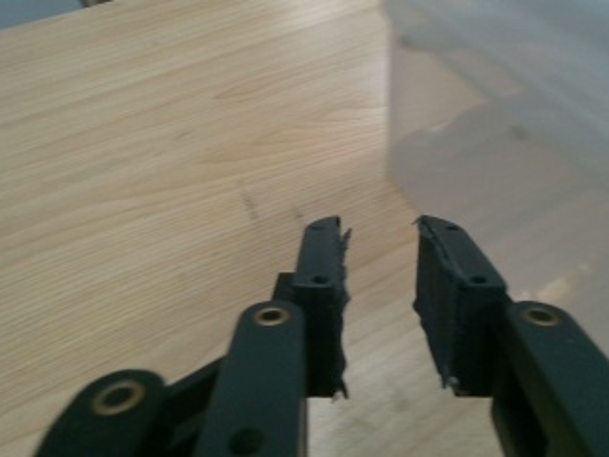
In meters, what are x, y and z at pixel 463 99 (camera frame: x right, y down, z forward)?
(0.057, -0.046, 0.144)

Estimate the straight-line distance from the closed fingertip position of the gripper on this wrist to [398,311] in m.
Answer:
0.075

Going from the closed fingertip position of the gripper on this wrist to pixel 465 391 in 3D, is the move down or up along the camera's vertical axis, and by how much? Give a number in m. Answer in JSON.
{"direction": "down", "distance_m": 0.025}

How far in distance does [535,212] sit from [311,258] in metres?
0.089

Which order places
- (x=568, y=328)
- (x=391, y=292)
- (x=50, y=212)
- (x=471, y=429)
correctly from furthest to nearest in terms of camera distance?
1. (x=50, y=212)
2. (x=391, y=292)
3. (x=471, y=429)
4. (x=568, y=328)

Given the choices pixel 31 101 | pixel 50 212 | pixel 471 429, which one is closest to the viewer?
pixel 471 429

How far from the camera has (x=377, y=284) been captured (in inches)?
7.34

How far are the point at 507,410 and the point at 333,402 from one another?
10.1cm

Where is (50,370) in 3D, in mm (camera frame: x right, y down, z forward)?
(-107, 60, 183)

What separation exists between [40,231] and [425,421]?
21.1 centimetres

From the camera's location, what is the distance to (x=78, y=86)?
30.3 cm

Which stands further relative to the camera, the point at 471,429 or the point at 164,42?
the point at 164,42

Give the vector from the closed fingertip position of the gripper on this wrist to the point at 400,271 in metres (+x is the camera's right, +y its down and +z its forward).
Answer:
(0.026, 0.013, 0.076)

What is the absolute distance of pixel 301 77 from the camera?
0.284m

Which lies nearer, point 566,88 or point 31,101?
point 566,88

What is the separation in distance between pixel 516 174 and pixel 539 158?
13 millimetres

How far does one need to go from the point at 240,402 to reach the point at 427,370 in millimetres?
126

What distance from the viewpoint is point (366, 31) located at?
1.015ft

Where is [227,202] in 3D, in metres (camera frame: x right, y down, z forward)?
(-0.041, -0.014, 0.225)

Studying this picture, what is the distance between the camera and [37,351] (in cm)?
18.8

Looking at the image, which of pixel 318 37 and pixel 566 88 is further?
pixel 318 37

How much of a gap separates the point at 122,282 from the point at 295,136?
0.407 feet

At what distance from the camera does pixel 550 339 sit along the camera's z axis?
0.062m

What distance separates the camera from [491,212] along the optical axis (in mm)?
156

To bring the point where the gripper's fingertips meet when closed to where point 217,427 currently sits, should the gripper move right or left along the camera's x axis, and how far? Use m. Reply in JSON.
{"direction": "left", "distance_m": 0.030}

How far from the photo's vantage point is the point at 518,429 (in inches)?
2.58

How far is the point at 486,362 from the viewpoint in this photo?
7.7cm
